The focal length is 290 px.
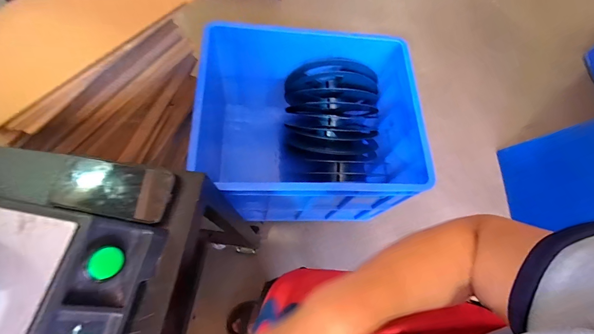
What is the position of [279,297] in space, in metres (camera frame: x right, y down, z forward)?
(-0.031, 0.236, 0.526)

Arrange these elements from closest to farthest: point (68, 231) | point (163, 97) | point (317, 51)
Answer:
point (68, 231)
point (163, 97)
point (317, 51)

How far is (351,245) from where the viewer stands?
0.97 m

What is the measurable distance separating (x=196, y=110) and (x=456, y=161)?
1.17 m

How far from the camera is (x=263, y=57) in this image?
0.95 metres

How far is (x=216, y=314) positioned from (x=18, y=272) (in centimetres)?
77.2

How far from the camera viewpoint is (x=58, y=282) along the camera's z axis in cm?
30.0

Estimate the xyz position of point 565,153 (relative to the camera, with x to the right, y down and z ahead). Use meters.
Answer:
(1.204, -0.059, 1.304)

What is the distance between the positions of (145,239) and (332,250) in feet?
2.33

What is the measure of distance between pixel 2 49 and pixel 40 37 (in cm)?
7.3

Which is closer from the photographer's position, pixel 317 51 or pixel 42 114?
pixel 42 114

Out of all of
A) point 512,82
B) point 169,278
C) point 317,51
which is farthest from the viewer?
point 512,82

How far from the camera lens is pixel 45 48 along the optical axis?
0.64m

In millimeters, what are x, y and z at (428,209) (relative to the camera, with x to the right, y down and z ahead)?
(513, 168, 1139)

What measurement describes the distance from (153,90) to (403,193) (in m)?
0.71

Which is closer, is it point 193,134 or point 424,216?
point 193,134

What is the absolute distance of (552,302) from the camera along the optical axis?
190mm

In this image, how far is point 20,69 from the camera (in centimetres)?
59.9

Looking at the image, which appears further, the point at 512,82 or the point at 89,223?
the point at 512,82

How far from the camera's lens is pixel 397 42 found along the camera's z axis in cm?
86.0

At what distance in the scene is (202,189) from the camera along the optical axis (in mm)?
430

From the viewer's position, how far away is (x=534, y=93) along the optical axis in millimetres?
1535

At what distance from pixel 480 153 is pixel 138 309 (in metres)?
1.34
